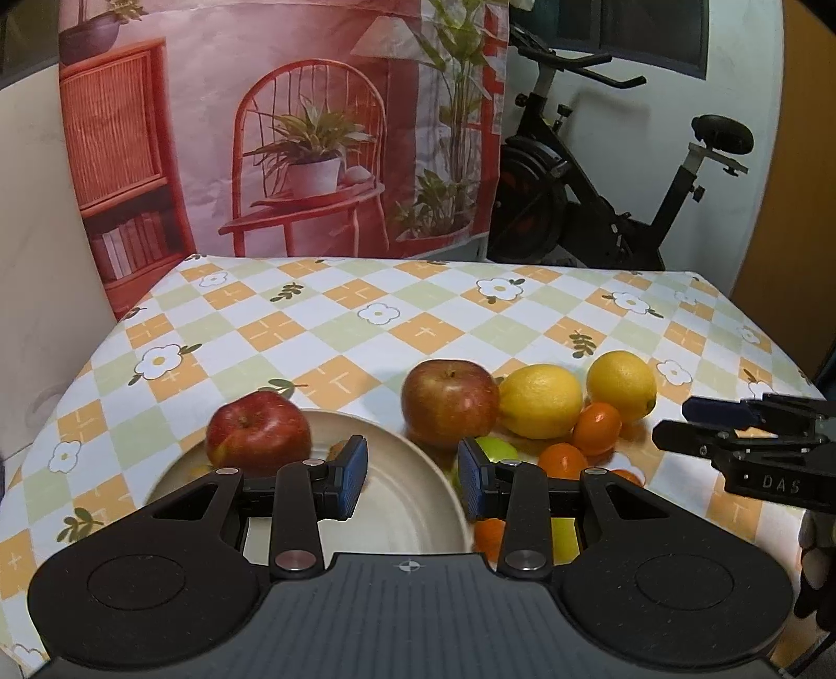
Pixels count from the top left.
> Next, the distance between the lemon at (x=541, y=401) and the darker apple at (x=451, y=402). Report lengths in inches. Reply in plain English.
Taking depth into account, the lemon at (x=541, y=401) and the darker apple at (x=451, y=402) are 2.6in apart.
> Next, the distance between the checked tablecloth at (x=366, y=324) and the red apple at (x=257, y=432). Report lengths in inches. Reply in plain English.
Taking depth into account, the checked tablecloth at (x=366, y=324) and the red apple at (x=257, y=432) are 8.3in apart.
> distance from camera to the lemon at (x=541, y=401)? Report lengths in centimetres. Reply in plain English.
The camera is separated from the lemon at (x=541, y=401) by 25.7cm.
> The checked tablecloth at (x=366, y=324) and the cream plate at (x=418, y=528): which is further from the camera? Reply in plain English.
Of the checked tablecloth at (x=366, y=324) and the cream plate at (x=418, y=528), the more remote from the camera is the checked tablecloth.
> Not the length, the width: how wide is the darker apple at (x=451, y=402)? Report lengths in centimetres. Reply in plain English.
The real-world width of the darker apple at (x=451, y=402) is close to 6.4cm.
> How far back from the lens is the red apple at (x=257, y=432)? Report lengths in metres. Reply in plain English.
In camera coordinates, the red apple at (x=257, y=432) has a depth of 0.206m.
